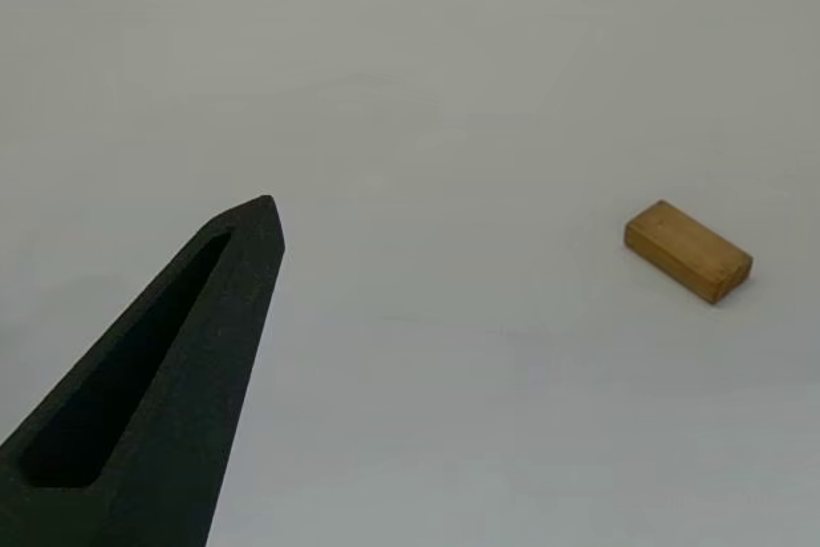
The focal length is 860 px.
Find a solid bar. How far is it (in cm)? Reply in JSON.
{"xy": [687, 252], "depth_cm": 39.5}
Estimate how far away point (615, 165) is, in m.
0.469
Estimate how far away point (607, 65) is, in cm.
54.7
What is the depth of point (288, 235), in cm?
42.8
